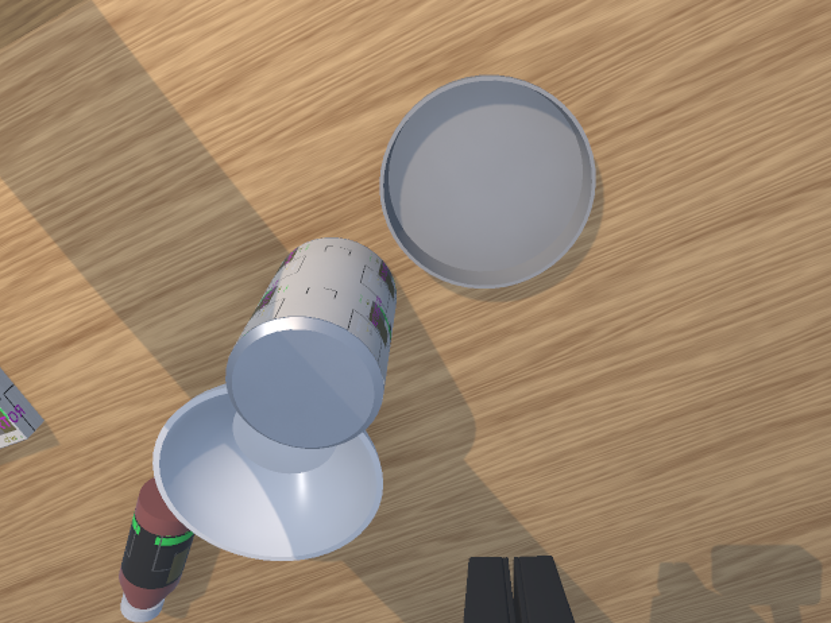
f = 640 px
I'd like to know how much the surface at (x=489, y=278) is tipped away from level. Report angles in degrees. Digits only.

84

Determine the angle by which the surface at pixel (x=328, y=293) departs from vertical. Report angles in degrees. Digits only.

0

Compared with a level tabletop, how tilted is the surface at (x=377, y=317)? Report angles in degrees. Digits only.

90

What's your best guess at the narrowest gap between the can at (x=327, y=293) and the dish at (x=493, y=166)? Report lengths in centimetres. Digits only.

1.8

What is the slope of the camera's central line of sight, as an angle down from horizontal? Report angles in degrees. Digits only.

63

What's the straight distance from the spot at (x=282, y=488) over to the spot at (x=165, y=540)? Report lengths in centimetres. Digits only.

8.3

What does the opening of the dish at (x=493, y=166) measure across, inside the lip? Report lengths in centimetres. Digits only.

11.2

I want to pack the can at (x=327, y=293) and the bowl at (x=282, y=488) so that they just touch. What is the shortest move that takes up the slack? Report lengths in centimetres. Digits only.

0.7

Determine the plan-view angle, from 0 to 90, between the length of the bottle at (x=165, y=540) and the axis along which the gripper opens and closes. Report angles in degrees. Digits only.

66

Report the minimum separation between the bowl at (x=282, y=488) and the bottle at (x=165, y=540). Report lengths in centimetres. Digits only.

1.1

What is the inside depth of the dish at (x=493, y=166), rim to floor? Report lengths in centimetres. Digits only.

1.7

